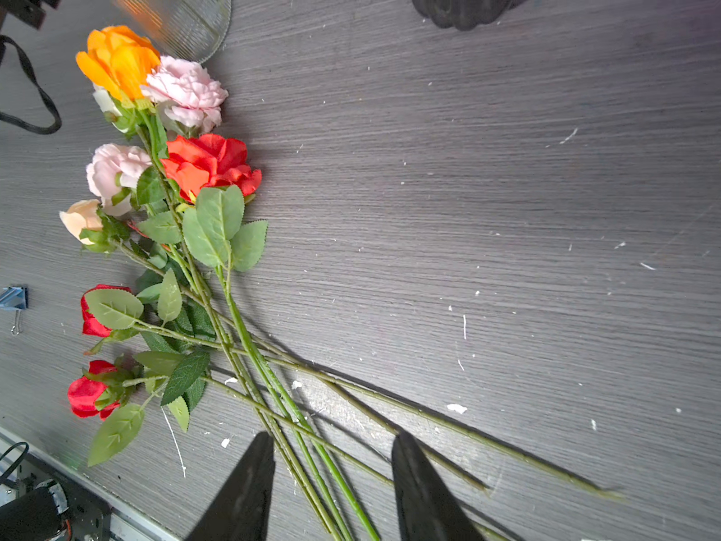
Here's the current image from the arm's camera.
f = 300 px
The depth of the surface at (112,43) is 252 millimetres.
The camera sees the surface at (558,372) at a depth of 211 millimetres.
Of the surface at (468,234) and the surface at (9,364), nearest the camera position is the surface at (468,234).
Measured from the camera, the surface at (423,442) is 237 millimetres away.
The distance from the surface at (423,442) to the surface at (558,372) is 107 millimetres.
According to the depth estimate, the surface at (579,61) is 210 millimetres from the camera.
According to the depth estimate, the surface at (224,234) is 258 millimetres from the camera.
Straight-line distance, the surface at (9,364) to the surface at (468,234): 685 millimetres.
